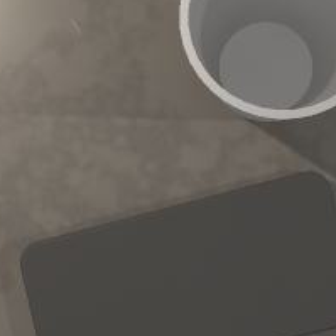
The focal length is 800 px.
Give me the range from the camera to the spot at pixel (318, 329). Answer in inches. ~14.0 in.
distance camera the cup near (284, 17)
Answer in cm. ~35.7 cm.
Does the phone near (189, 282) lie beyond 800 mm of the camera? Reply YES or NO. NO.
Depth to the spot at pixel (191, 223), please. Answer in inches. ~14.2 in.
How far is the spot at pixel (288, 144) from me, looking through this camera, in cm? ~36.8 cm.
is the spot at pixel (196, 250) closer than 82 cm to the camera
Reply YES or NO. YES.
